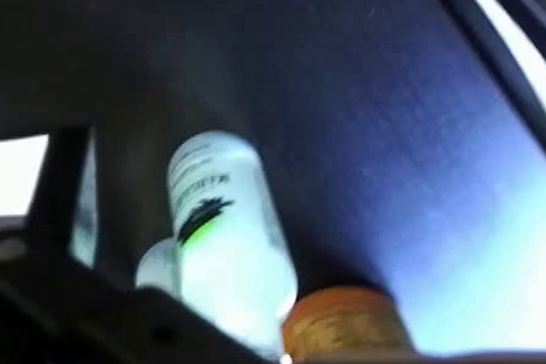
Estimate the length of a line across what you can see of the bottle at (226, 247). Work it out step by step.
True span ≈ 4.6 cm
Opposite edges: (177, 253), (284, 241)
Span in the image = √((284 - 177)² + (253 - 241)²) = 108 px
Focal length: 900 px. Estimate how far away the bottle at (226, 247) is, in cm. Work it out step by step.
Depth = focal length × true span / span in the image = 900 × 4.6 / 108 = 38.3 cm
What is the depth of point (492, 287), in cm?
52.4
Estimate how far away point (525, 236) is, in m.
0.508
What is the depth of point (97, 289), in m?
0.100
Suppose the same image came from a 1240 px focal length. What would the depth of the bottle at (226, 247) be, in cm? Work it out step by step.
Depth = focal length × true span / span in the image = 1240 × 4.6 / 108 = 52.8 cm
